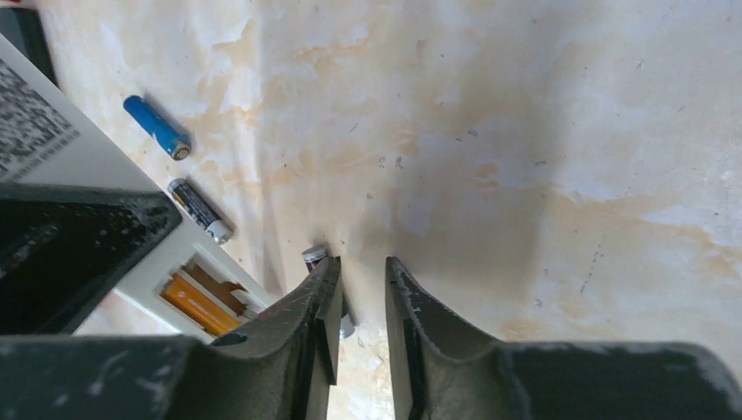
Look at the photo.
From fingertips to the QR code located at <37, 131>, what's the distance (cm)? Around 10.8 centimeters to the QR code located at <37, 131>.
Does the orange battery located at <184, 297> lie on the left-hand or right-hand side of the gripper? Left!
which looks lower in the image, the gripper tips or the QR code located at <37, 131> In the image, the gripper tips appear lower than the QR code located at <37, 131>.
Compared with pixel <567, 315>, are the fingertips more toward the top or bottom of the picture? The fingertips are nearer the top of the picture than pixel <567, 315>.
